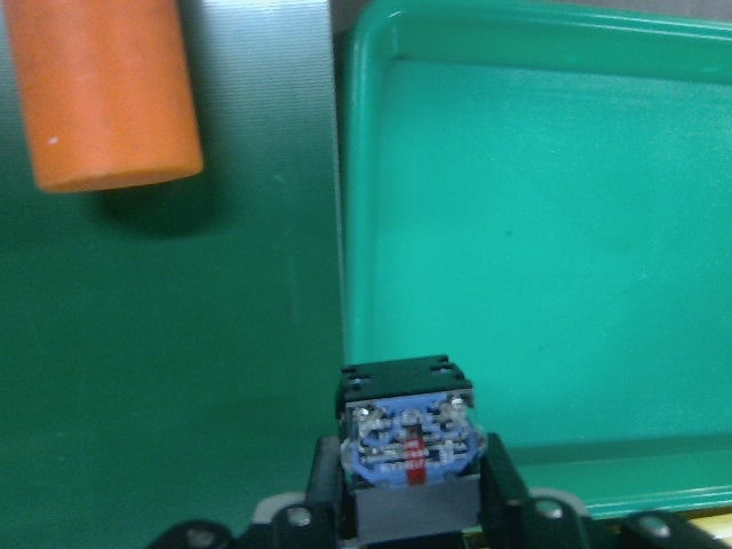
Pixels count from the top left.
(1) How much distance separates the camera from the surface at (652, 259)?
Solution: 11.4 inches
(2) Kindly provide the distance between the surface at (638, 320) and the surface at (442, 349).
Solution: 4.5 inches
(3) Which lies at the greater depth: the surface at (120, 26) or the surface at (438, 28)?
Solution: the surface at (438, 28)
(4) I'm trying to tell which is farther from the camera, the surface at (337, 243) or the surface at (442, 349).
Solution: the surface at (442, 349)
